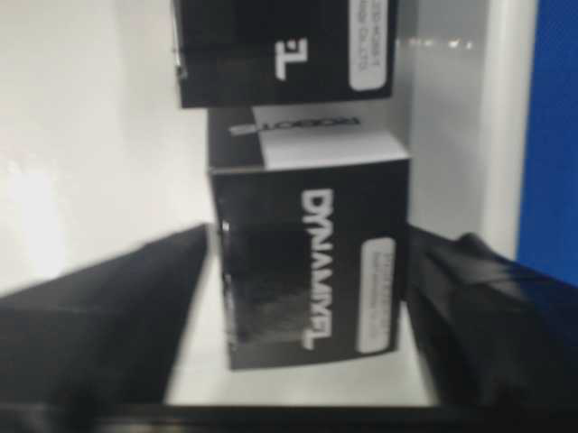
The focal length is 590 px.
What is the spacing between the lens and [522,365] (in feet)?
0.28

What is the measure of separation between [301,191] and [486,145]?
3.73 inches

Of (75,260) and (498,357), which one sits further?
(75,260)

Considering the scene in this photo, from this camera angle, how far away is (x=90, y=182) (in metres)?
0.18

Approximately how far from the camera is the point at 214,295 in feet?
0.68

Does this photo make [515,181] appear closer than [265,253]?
No

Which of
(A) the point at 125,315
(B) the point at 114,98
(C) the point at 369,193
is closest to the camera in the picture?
(A) the point at 125,315

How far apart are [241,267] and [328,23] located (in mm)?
52

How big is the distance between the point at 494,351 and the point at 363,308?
43 mm

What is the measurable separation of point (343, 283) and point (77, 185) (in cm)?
9.9

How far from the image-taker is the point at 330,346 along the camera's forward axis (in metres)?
0.14

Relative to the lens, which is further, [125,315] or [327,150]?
[327,150]

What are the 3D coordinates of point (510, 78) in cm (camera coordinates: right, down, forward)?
(6.9, -4.5, 18.0)

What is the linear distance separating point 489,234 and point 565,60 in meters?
0.06

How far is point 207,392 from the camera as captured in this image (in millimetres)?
228

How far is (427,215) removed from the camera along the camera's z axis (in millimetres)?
199

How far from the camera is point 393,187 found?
121 mm

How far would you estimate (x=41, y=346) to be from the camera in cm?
8.0

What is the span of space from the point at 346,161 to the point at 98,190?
0.325 ft

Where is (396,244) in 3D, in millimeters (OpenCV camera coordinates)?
(24, 4, 128)

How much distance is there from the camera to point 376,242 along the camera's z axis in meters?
0.13

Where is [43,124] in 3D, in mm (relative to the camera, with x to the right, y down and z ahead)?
(-72, -30, 176)

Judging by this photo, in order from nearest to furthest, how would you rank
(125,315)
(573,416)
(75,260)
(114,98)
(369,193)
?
(573,416) → (125,315) → (369,193) → (114,98) → (75,260)
